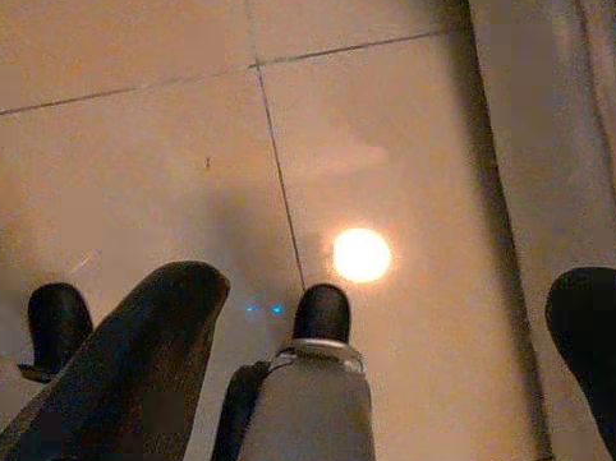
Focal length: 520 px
Query: Quick check: how far is pixel <154, 344> from pixel <248, 75>?
A: 2.380 metres B: 1.179 metres C: 0.584 metres D: 4.804 metres
Result: C
Query: Depth reading at pixel <28, 256>?
A: 0.439 metres B: 0.308 metres C: 0.217 metres D: 0.625 metres
Result: D
Query: Need depth of pixel <193, 106> from the camera.
A: 0.625 metres B: 0.406 metres
Result: A
Query: Say how far pixel <88, 392> is from pixel <469, 244>.
A: 2.587 metres B: 1.589 metres C: 0.600 metres D: 0.976 metres
Result: C
Query: Need depth of pixel <248, 75> from the camera.
A: 0.990 metres B: 0.622 metres
Result: B
Query: Is pixel <88, 392> more remote from the camera than pixel <469, 244>?
A: No B: Yes
Result: A
Query: How far into the scene is pixel <154, 344>, counting from the camera?
A: 0.075 metres B: 0.042 metres C: 0.134 metres
Result: A
Query: Checking: how far is pixel <488, 324> from my camera right now?
A: 0.624 metres B: 0.174 metres C: 0.330 metres D: 1.182 metres
Result: A
